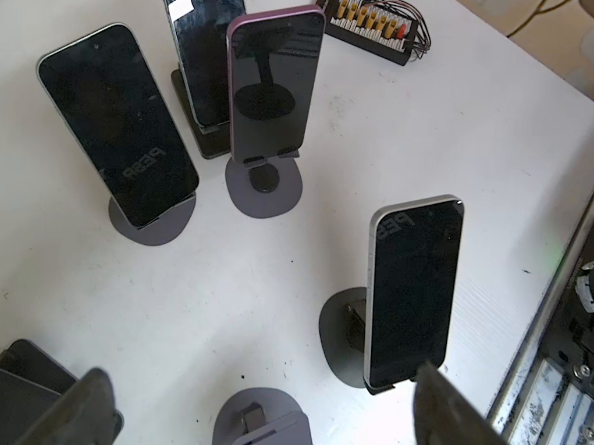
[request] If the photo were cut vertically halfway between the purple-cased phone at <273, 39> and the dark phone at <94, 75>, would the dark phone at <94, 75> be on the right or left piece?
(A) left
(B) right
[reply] (A)
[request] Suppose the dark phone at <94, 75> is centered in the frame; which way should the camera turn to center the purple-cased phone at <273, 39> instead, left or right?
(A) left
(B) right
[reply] (B)
